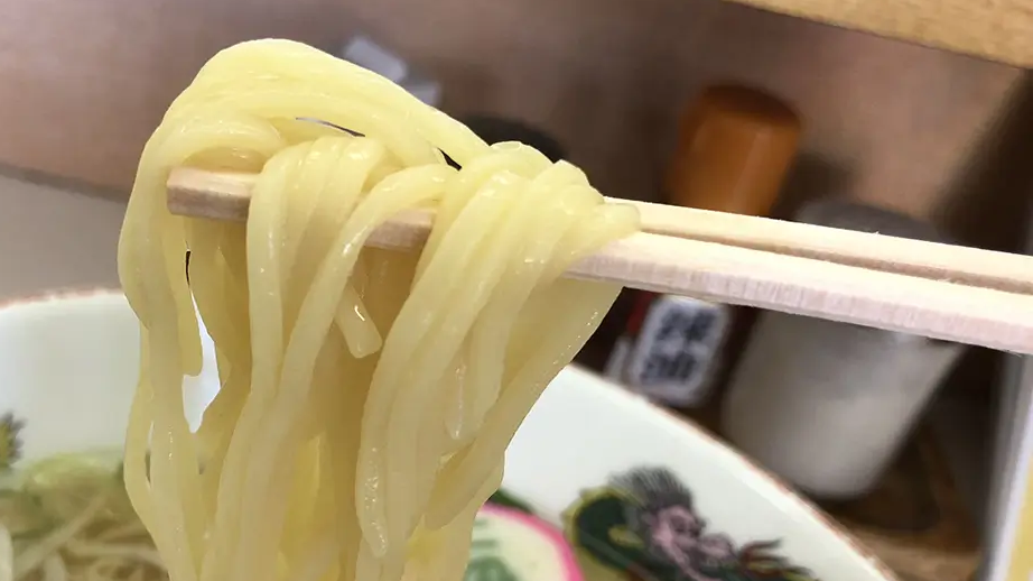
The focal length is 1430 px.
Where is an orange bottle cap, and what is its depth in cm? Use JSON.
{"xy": [733, 150], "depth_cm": 51.1}
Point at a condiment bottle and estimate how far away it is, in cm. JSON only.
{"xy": [716, 181], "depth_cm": 51.7}
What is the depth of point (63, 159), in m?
0.62
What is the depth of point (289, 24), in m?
0.56
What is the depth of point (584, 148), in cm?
58.0
